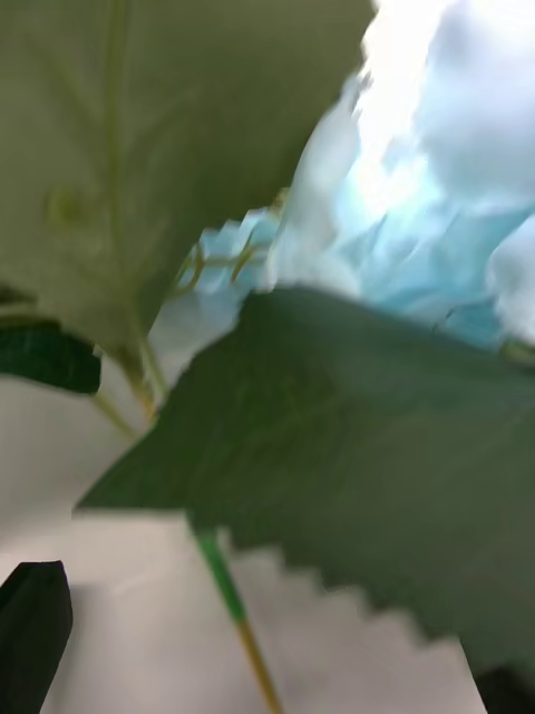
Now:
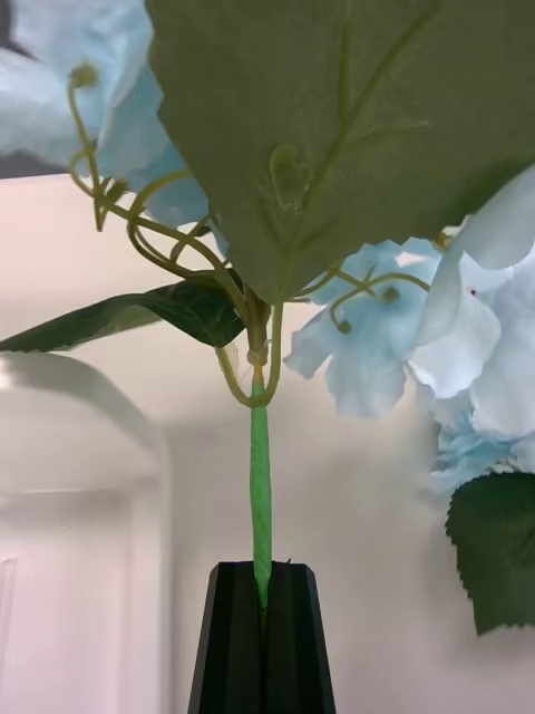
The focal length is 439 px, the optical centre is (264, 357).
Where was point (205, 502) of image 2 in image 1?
out of view
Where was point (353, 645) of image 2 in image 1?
out of view
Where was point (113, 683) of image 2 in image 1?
out of view
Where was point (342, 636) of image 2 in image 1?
out of view
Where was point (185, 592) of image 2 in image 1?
out of view
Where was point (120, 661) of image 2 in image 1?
out of view
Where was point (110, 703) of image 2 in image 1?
out of view
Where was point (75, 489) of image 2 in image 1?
out of view
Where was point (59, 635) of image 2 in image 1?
out of view
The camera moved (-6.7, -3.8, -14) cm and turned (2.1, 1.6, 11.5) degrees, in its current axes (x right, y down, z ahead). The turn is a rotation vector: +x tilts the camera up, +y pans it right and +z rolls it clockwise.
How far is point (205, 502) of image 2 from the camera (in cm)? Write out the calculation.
Same point in image 1: out of view, so can't triangulate
Depth by eye ≈ 25.0 cm
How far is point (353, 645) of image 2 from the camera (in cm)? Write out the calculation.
Same point in image 1: out of view, so can't triangulate
Depth by eye ≈ 23.6 cm
